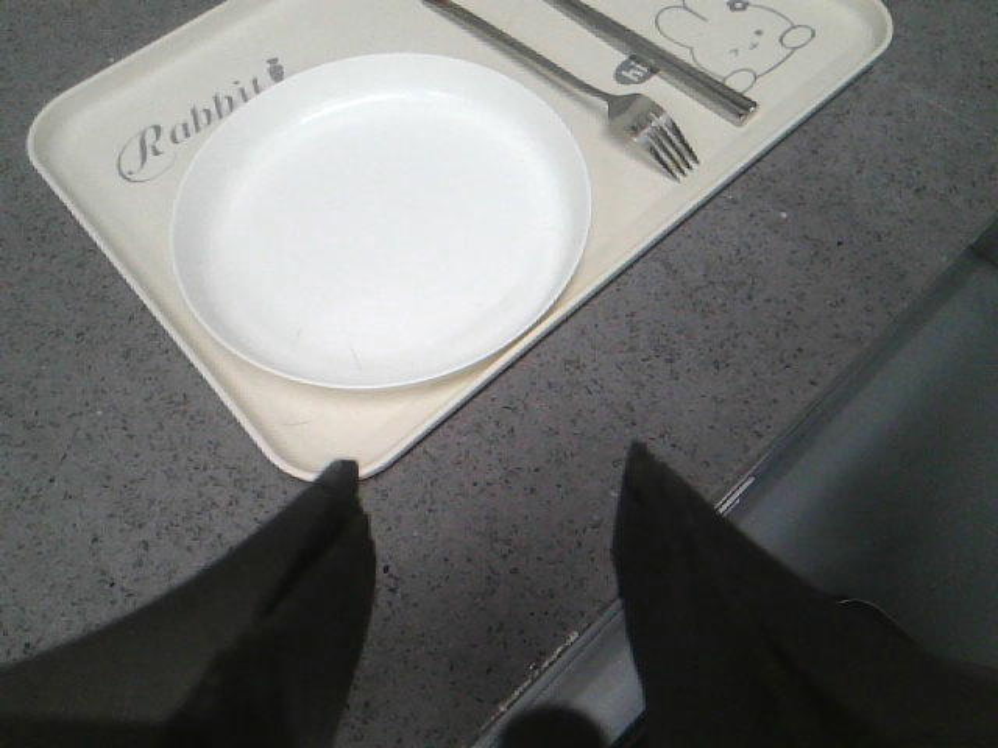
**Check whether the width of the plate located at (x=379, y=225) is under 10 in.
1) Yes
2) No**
1

